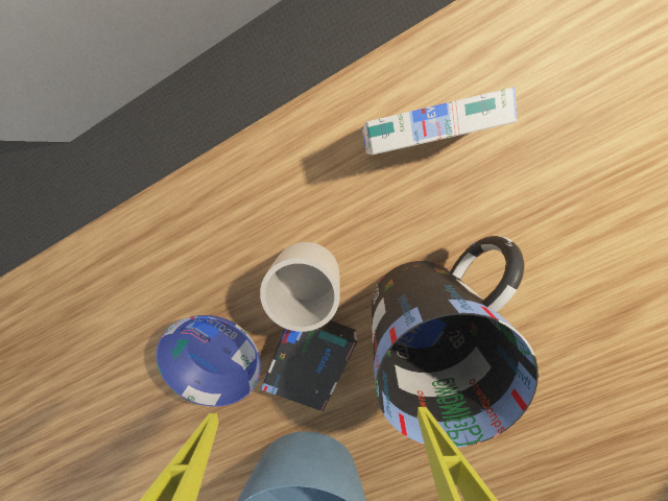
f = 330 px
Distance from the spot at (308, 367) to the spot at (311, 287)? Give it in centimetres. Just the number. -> 7.0
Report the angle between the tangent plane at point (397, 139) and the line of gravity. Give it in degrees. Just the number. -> 90
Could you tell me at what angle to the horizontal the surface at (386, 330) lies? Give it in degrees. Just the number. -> 87
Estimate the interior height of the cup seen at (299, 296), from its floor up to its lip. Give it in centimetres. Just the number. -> 4.5
